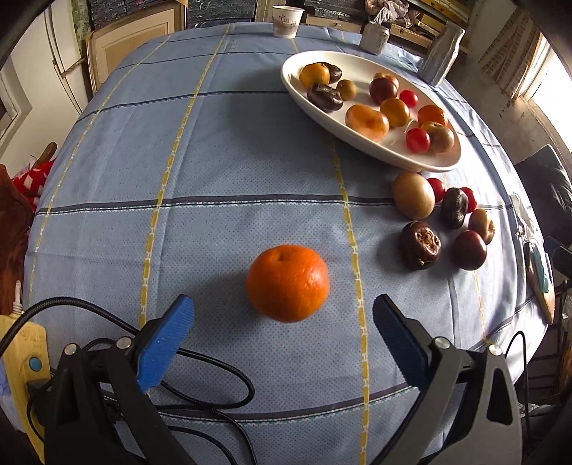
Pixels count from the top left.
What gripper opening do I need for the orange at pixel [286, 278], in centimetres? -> 4.4 cm.
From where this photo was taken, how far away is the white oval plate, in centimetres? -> 26.8 cm.
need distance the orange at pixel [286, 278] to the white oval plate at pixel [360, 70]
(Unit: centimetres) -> 35.6 cm.
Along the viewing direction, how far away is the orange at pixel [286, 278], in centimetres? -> 10.6 cm.
